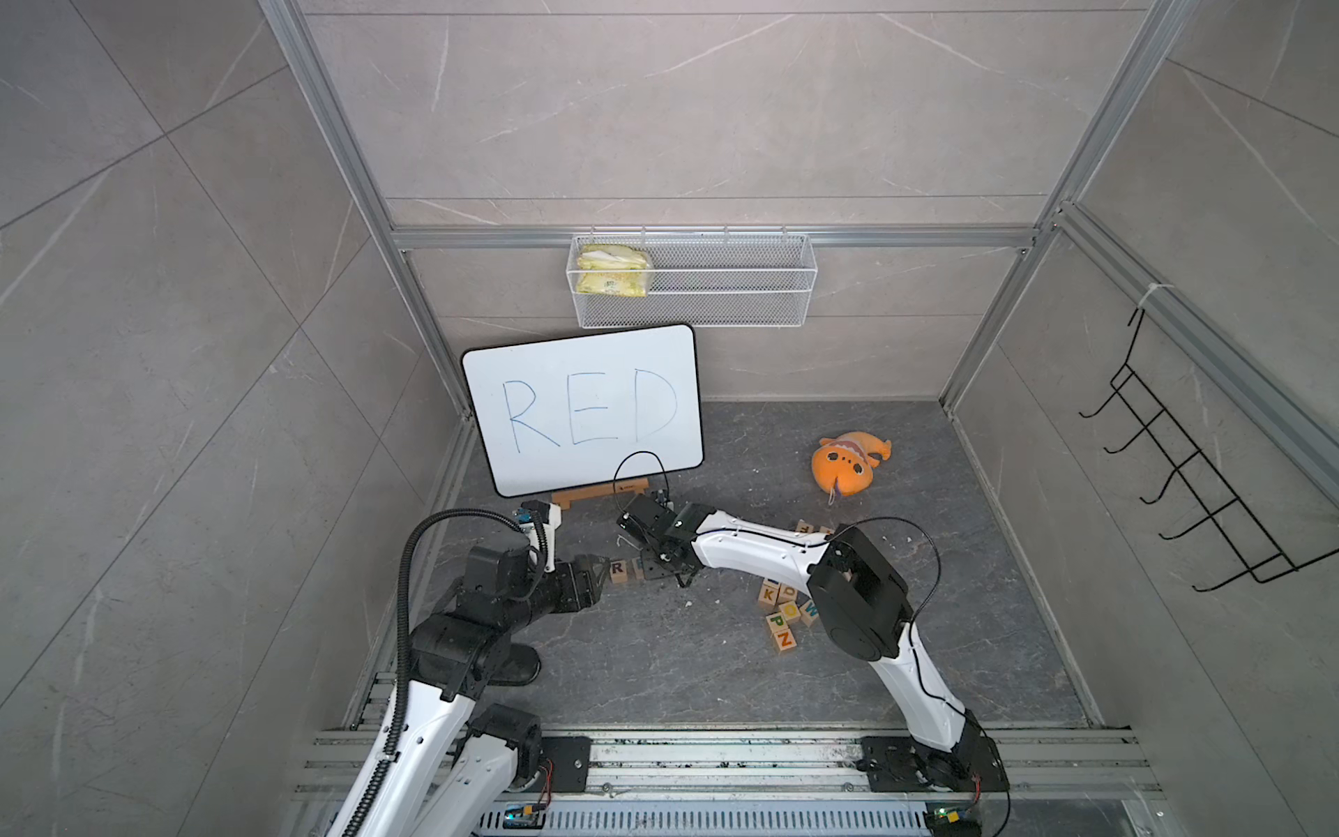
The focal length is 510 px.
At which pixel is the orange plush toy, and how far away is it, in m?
(844, 465), 1.009 m
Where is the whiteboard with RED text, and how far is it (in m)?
(553, 414), 0.946 m
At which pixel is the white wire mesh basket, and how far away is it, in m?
(773, 288), 0.901 m
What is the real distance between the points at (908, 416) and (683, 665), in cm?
78.2
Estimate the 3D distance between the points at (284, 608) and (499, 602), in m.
0.43
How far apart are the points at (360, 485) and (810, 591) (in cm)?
77.3
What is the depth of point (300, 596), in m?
0.75
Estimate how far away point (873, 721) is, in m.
0.80
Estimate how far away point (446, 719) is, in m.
0.46
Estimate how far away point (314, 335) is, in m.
0.76
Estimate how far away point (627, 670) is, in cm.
84.4
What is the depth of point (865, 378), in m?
1.22
